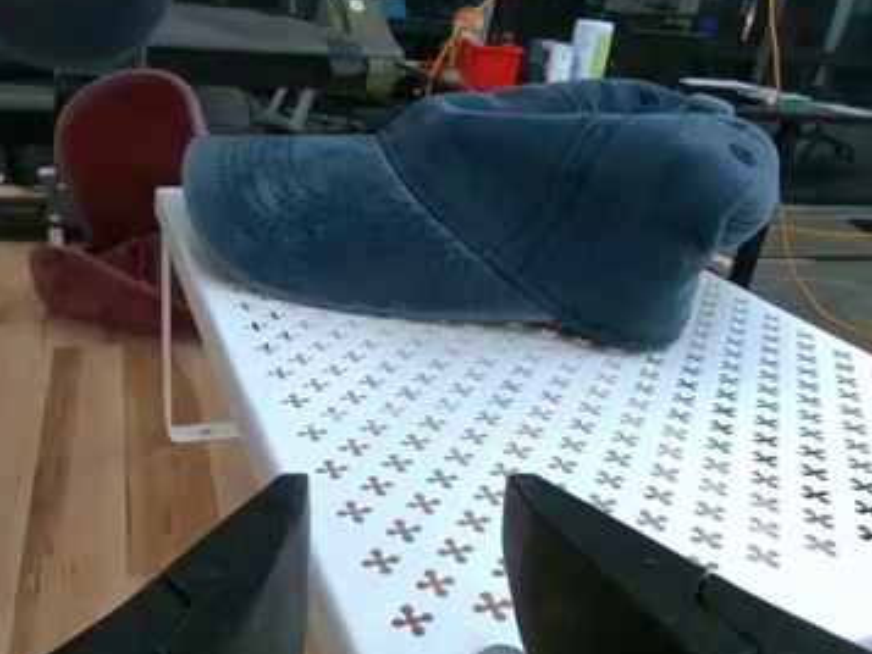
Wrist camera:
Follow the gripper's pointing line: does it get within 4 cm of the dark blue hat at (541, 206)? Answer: No.
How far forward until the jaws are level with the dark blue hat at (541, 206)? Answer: Looks like 0.16 m.
